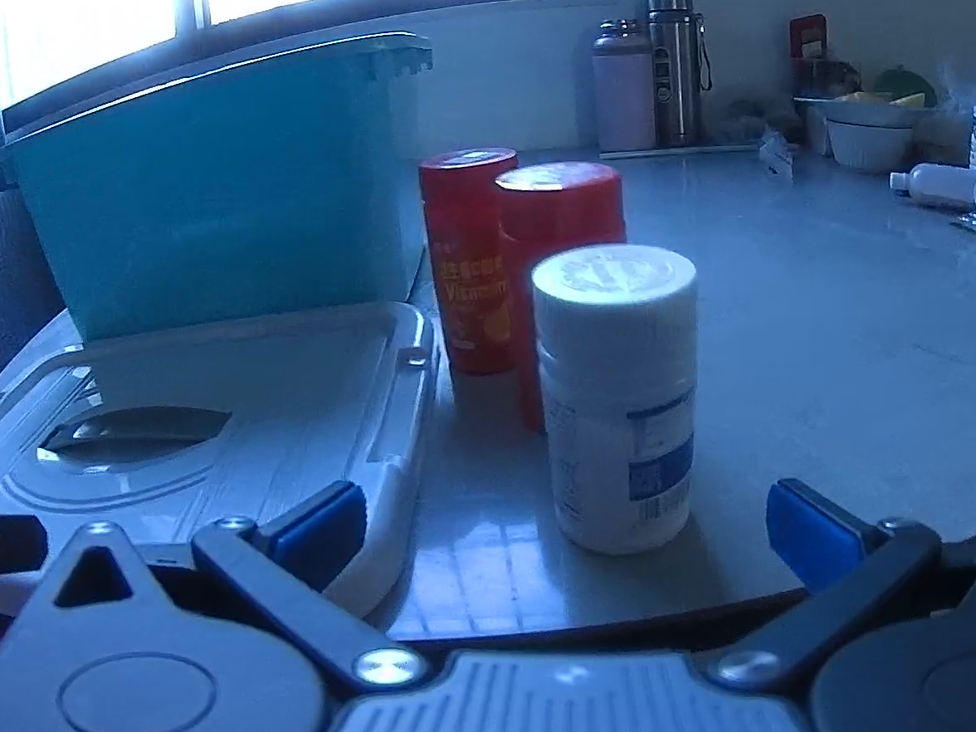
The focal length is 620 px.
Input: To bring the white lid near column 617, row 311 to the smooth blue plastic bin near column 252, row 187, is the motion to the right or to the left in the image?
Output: left
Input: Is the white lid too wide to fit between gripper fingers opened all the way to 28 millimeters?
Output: yep
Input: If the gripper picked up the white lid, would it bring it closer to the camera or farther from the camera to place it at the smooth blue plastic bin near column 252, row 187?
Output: farther
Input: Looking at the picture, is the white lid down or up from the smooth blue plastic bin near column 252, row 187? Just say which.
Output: down
